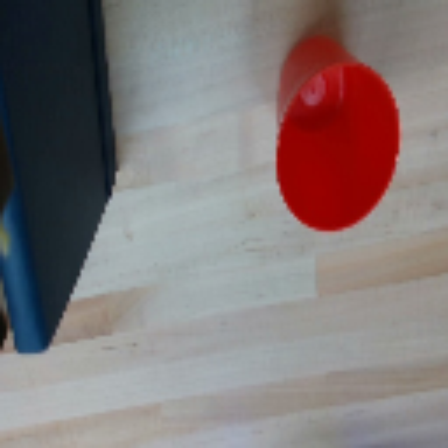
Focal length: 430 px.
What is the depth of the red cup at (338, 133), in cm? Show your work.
Real size: about 8.8 cm
Edge pixels: (278, 133), (397, 133)
Size in pixels = 397 - 278 = 119 px
Depth = focal length * real size / size in pixels = 430 * 8.8 / 119 = 31.8 cm
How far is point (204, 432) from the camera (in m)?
0.47
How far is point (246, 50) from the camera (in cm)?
33.6
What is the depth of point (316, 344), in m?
0.43
